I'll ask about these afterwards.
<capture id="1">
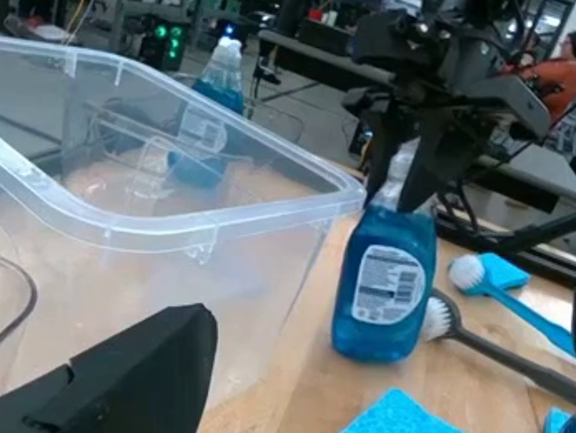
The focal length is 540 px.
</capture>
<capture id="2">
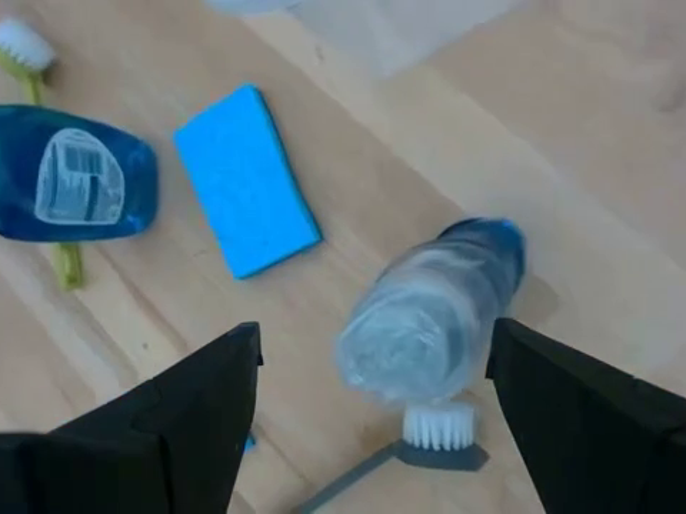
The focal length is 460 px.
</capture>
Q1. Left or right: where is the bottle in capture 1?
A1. Right

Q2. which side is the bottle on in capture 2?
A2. Left

